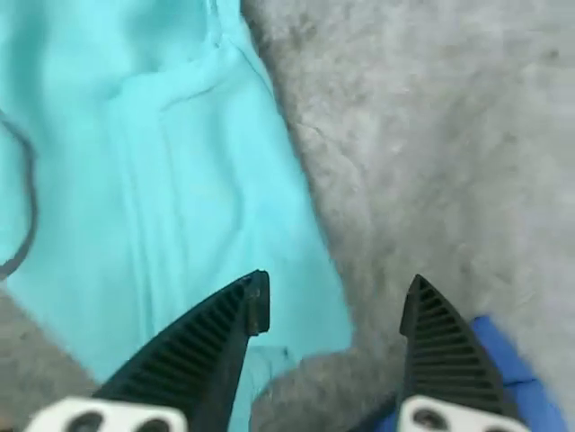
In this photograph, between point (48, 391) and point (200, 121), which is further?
point (48, 391)

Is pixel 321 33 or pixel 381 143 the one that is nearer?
pixel 321 33

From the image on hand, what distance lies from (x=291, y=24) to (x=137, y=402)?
14.7 centimetres

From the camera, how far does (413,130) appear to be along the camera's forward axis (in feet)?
0.630

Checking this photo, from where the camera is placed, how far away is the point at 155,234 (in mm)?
183

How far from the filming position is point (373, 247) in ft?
0.681

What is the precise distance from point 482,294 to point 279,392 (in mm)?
127

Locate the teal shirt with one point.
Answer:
(136, 180)

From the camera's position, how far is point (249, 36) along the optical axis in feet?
0.538

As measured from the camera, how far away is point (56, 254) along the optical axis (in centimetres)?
17.7

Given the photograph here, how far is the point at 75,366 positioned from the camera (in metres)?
0.195

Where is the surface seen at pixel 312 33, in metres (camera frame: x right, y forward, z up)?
(0.007, 0.169, 0.076)

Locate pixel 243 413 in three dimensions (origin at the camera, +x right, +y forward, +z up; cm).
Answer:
(-2.9, 22.4, -10.9)

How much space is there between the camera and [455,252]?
0.219m

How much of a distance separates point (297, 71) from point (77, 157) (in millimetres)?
98

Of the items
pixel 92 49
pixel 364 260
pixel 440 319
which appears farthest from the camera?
pixel 364 260

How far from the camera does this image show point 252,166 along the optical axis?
18.2cm

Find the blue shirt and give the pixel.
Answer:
(503,361)

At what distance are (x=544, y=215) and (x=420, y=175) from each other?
8.0cm
